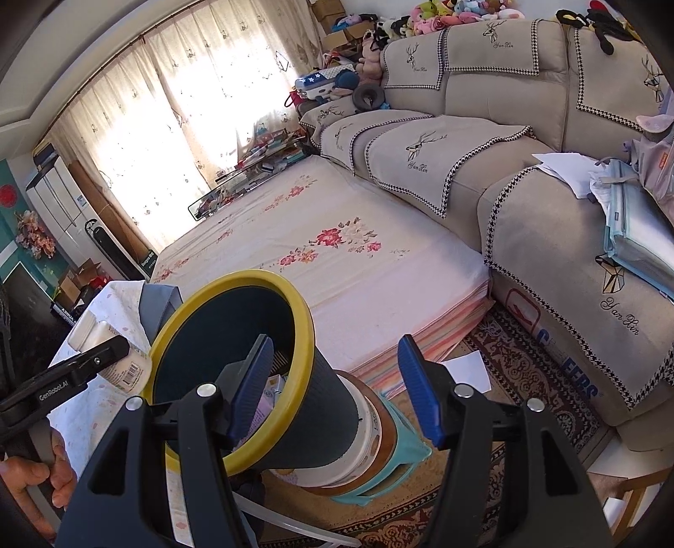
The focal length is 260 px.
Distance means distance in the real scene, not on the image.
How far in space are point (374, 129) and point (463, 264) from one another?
2.841 ft

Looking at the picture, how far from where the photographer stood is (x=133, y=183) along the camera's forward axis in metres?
1.96

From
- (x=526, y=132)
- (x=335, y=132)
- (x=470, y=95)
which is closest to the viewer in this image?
(x=526, y=132)

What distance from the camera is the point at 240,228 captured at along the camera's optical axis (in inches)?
64.50

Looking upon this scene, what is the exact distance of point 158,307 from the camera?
0.41 metres

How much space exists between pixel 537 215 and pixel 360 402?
0.54 metres

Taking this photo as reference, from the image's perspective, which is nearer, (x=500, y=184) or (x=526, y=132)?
(x=500, y=184)

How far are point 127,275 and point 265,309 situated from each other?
8.108ft

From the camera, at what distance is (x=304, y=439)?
0.22 m

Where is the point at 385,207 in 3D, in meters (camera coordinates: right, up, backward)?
(0.235, 0.315, -1.149)

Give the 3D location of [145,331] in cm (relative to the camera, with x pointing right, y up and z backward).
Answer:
(-35.2, -10.3, -38.2)

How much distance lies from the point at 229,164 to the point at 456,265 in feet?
7.99

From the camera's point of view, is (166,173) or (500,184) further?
(166,173)

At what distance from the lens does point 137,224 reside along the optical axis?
2.19 meters

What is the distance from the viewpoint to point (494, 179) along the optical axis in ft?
1.98

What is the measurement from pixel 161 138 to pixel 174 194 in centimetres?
62.9

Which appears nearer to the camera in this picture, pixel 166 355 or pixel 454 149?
pixel 166 355

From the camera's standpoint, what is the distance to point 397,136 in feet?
3.16

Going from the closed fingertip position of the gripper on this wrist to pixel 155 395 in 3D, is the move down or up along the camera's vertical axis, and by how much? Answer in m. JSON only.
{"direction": "down", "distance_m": 0.106}

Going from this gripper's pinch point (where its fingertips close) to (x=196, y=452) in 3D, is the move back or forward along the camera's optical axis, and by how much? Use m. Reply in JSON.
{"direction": "back", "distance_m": 0.082}

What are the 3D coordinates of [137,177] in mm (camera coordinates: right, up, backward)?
(-2034, 1018, -1963)

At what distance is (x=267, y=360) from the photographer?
108mm

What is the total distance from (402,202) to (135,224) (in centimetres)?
270.4

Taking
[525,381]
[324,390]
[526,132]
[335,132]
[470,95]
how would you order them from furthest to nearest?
[335,132] → [470,95] → [526,132] → [525,381] → [324,390]

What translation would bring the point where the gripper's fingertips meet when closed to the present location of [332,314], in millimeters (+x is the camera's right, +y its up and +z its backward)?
(-6, -88, -702)

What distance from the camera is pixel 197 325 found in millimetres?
304

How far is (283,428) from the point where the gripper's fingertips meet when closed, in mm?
83
